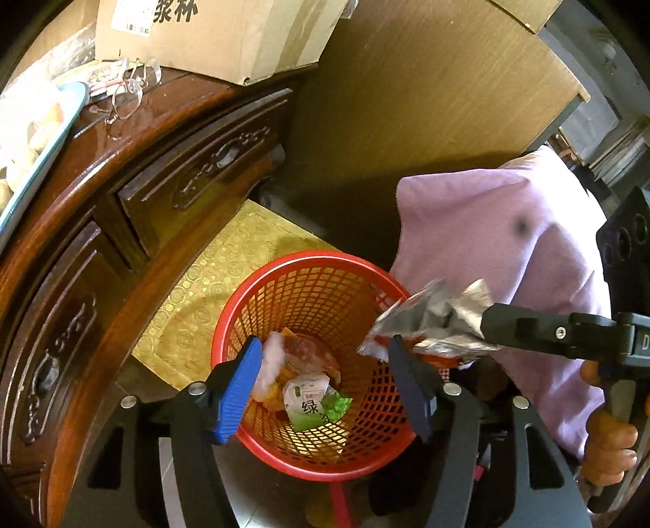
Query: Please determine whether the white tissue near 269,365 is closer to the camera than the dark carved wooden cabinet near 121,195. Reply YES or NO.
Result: NO.
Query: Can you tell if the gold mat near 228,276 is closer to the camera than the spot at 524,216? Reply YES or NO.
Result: NO.
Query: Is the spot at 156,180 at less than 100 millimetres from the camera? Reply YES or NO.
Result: NO.
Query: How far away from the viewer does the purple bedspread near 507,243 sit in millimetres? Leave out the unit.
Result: 163
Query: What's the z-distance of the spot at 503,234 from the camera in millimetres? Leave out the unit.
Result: 167
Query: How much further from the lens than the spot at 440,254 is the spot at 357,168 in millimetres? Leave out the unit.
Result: 254
